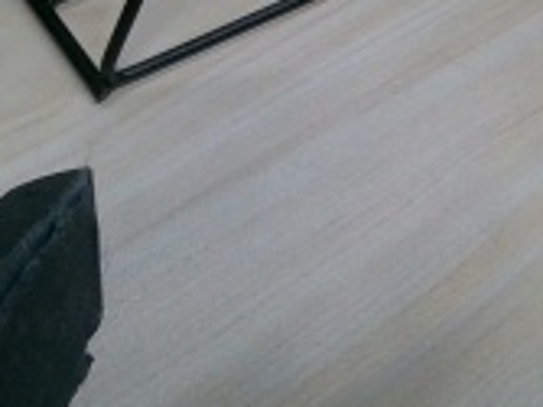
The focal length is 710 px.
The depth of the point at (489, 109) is 7.2 in.
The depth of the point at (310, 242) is 6.3 in.
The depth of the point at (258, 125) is 6.8 in.
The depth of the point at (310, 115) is 7.0 in.
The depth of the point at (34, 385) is 3.0 in.
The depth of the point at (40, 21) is 7.2 in.
